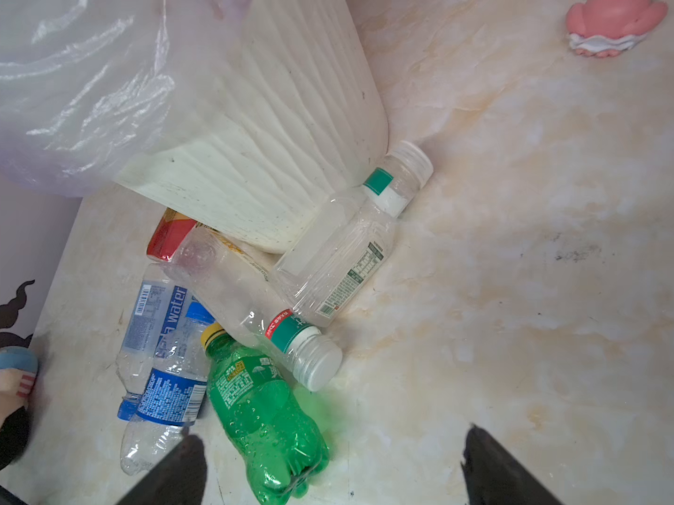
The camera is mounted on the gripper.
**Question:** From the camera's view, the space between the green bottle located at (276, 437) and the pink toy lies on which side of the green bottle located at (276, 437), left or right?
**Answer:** right

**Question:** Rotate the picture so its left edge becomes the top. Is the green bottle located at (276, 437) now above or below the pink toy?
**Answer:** above

